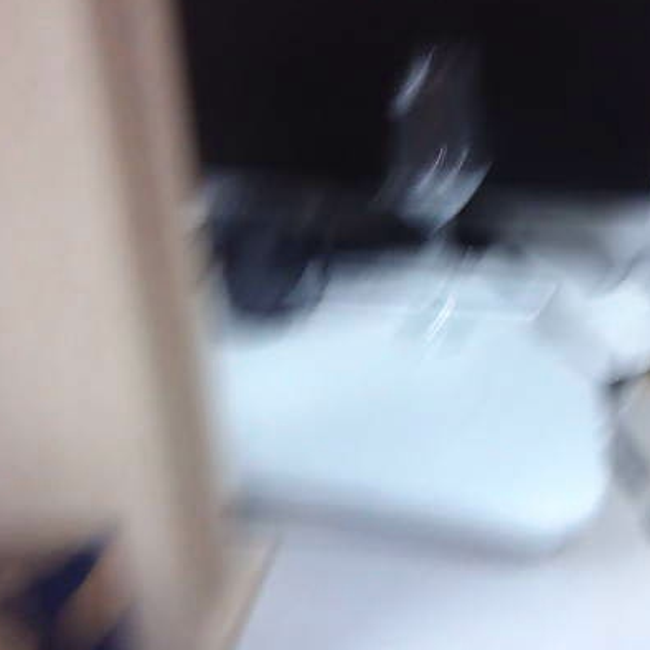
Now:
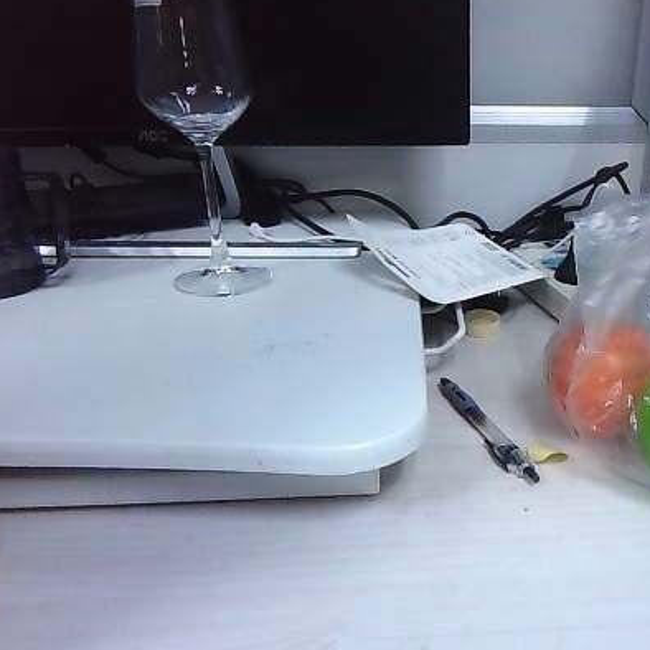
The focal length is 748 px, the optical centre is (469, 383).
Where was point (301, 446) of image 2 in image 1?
[503, 507]
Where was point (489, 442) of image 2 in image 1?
out of view
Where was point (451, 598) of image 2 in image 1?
[611, 649]
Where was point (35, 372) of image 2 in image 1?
[305, 409]
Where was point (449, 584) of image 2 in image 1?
[610, 637]
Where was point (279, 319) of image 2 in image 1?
[486, 372]
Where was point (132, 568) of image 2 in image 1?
[372, 581]
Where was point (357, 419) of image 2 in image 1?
[547, 487]
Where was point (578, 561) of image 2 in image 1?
out of view
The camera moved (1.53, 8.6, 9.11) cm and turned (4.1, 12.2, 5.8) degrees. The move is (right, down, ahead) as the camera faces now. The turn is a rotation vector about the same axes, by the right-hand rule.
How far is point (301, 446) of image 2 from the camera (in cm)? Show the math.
Same point in image 1: (503, 507)
Lens distortion: small
With the camera's turn undone = (503, 507) rotated by (-4.1, -12.2, -5.8) degrees = (358, 569)
Shift in y = 569 − 446 = 123 px
Pixels from centre = 569 − 383 = 186 px
Depth = (focal length × move down − pixels from centre × move ahead) ÷ shift = (748 × 8.6 − 186 × 9.11) ÷ 123 = (6432.8 − 1694.46) ÷ 123 = 4738.34 ÷ 123 = 38.5 cm
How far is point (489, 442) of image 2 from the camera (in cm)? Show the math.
Same point in image 1: out of view, so can't triangulate
Estimated depth ≈ 49.2 cm
